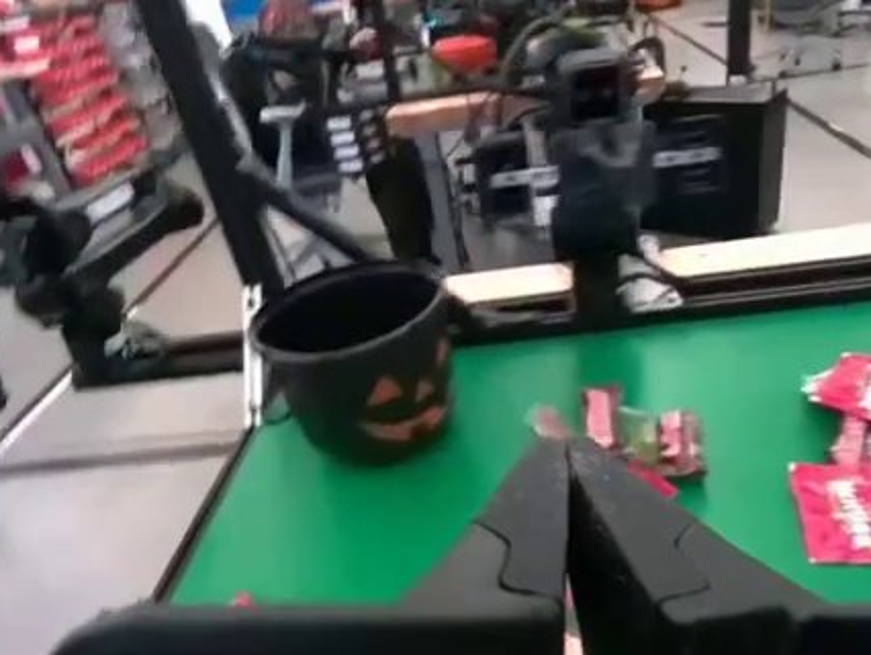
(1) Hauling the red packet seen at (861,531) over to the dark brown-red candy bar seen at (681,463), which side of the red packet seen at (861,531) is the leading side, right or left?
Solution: left
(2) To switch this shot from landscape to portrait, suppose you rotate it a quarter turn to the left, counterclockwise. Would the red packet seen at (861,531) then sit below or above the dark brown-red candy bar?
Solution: above
